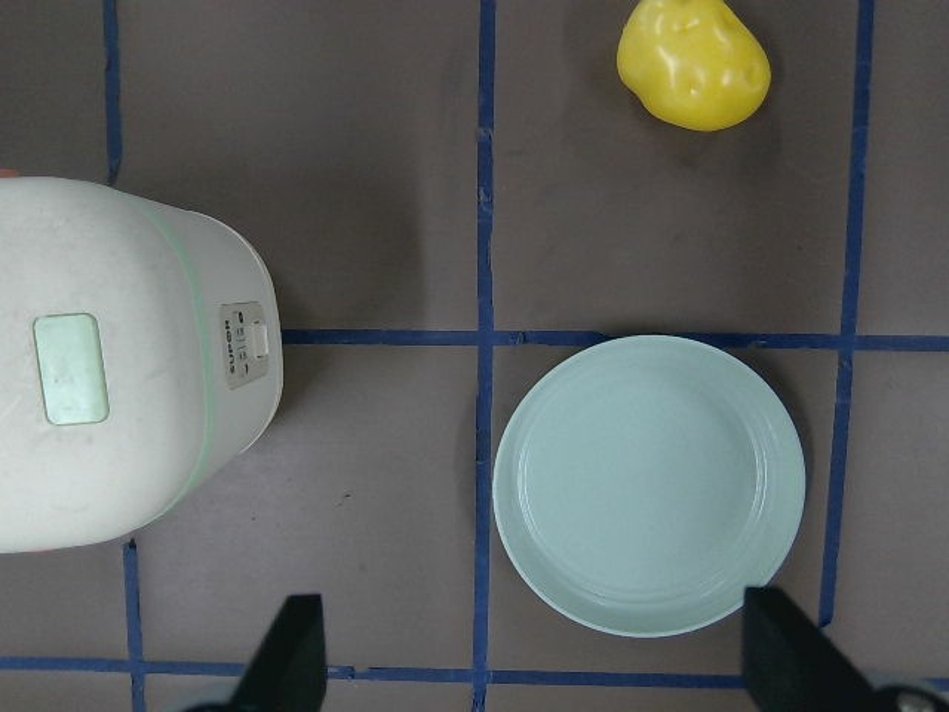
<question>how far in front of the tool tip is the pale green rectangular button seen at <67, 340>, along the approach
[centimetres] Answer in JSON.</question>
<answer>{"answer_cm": 12.3}</answer>
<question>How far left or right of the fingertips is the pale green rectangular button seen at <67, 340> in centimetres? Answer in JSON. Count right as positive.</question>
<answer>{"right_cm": -17.8}</answer>
